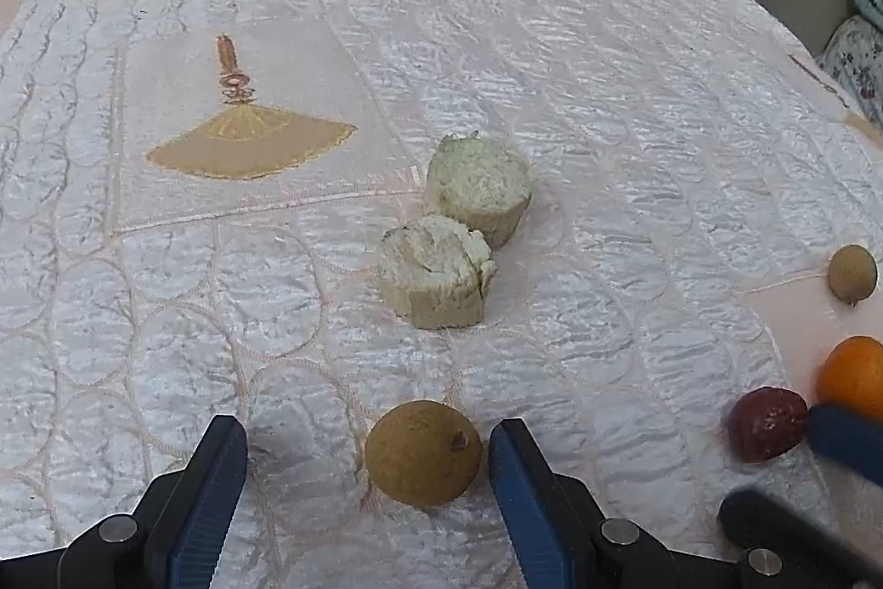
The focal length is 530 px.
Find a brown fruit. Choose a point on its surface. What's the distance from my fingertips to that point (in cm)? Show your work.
Where the fingertips would meet: at (364, 444), depth ≈ 13.1 cm
Brown fruit: at (424, 452), depth ≈ 10.4 cm
Ahead = object depth - fingertip depth = 10.4 - 13.1 = -2.7 cm
Right of the fingertips ≈ 1.2 cm
Down from the fingertips ≈ -0.5 cm
Distance = √(ahead² + right² + down²) = √((-2.7)² + 1.2² + (-0.5)²) = 3.0 cm
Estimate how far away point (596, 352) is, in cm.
13.7
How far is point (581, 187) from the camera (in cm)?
17.2
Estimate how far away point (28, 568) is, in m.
0.066
